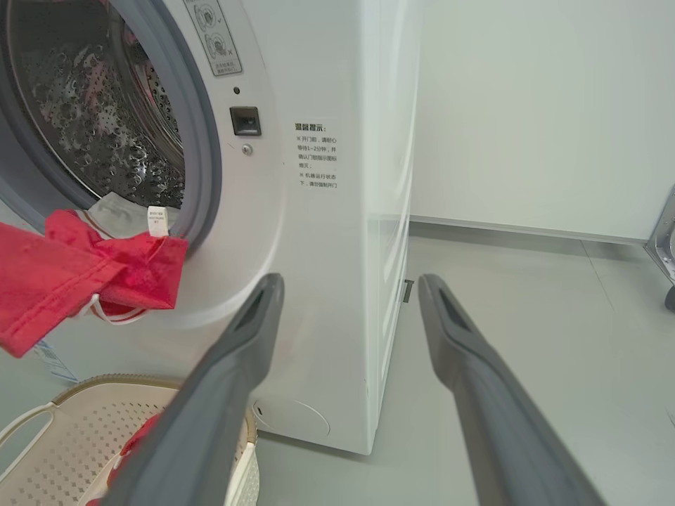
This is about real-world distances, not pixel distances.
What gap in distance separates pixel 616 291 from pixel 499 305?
0.279 metres

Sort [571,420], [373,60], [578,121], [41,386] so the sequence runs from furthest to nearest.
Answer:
[578,121], [41,386], [571,420], [373,60]

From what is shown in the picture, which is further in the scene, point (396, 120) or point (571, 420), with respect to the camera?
point (571, 420)

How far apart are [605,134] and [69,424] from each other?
1.063 m

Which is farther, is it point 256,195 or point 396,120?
point 396,120

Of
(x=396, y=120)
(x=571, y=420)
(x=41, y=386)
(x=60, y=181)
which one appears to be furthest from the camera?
(x=41, y=386)

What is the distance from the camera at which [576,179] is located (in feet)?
2.540

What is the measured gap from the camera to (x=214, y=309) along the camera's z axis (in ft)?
1.243

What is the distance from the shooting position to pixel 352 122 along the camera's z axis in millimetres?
231

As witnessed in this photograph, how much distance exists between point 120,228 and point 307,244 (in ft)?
0.921

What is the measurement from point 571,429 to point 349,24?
24.02 inches

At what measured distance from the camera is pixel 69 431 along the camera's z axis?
424mm

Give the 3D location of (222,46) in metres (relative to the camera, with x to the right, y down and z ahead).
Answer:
(-0.078, -0.140, 0.241)

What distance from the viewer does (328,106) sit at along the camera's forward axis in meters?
0.229

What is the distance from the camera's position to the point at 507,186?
0.825 metres

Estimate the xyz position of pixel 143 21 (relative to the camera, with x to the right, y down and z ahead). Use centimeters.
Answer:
(-13.7, -16.3, 24.8)

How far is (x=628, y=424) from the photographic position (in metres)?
0.501

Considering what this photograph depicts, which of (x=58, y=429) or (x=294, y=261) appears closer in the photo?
(x=294, y=261)

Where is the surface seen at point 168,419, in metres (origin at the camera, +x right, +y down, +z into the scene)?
(-0.032, 0.031, 0.061)

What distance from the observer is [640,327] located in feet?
2.196

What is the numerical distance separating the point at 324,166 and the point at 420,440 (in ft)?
1.469

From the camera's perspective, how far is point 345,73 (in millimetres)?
217

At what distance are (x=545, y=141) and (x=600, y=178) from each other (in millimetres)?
151
